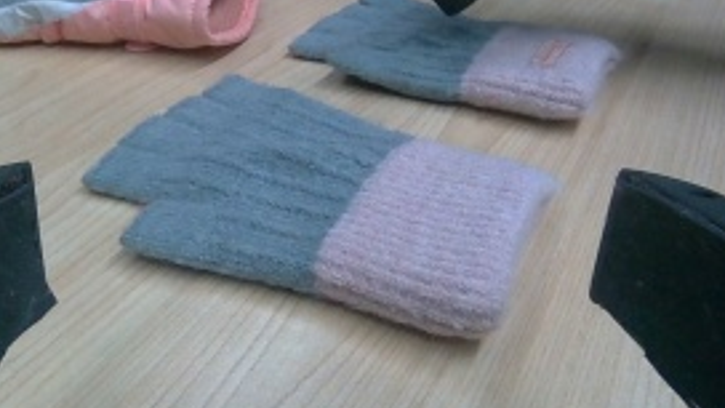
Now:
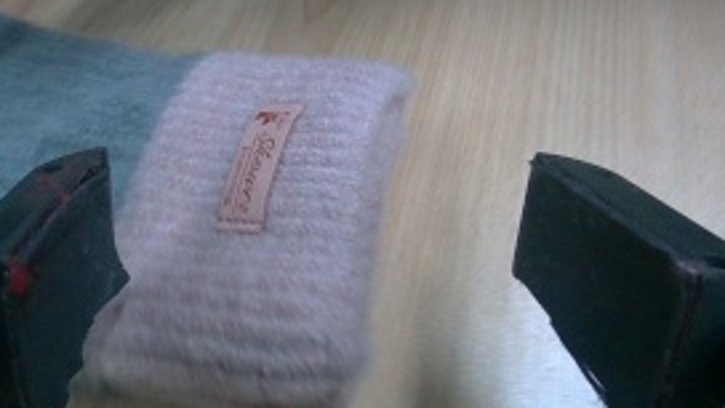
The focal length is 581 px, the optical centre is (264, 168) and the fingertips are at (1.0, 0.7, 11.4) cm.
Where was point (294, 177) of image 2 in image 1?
[470, 215]
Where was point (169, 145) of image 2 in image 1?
[381, 181]
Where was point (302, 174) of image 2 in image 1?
[476, 214]
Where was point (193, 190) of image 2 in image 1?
[397, 210]
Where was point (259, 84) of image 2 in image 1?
[447, 162]
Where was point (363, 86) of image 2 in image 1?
[521, 180]
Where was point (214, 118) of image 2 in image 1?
[414, 175]
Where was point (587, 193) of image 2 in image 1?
[697, 217]
